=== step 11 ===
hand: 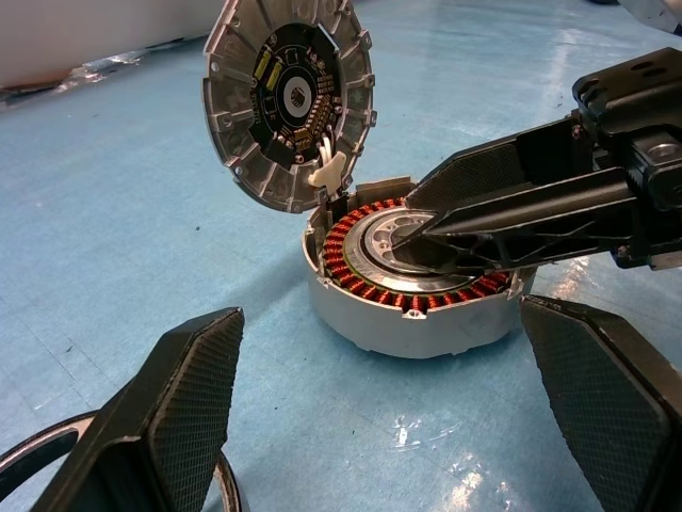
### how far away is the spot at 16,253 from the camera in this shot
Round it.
23 centimetres

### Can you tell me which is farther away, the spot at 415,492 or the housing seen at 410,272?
the housing seen at 410,272

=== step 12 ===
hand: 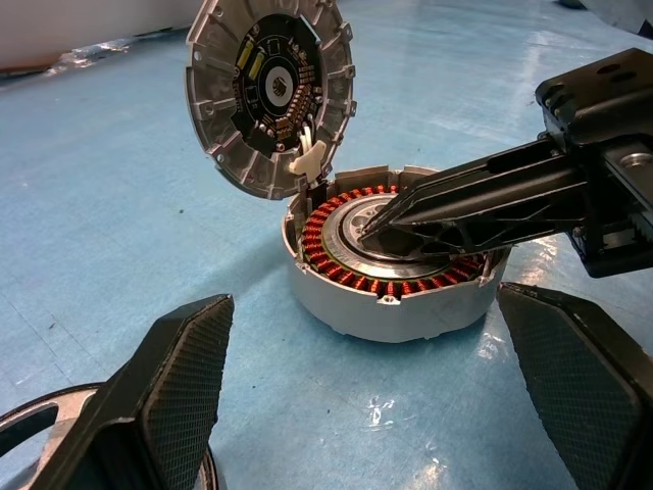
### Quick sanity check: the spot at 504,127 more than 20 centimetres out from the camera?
yes

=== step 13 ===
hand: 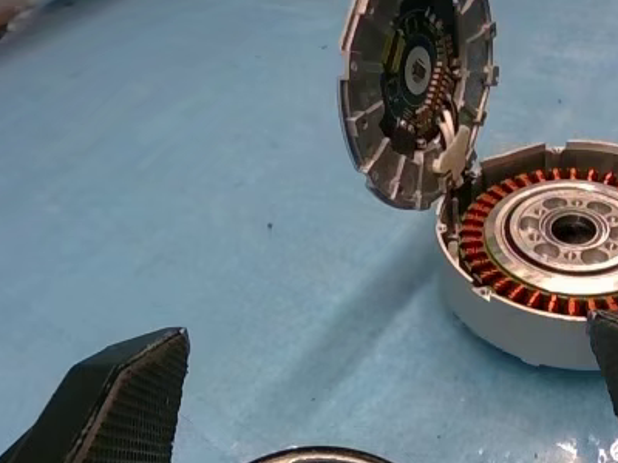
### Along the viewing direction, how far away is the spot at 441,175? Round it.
22 centimetres

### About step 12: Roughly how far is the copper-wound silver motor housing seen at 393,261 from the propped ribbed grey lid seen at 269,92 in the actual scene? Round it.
9 centimetres

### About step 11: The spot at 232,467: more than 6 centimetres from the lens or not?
yes

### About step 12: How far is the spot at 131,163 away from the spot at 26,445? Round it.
20 centimetres

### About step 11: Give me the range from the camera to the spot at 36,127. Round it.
37 centimetres

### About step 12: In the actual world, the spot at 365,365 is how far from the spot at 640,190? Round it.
10 centimetres

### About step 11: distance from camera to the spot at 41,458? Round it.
12 centimetres

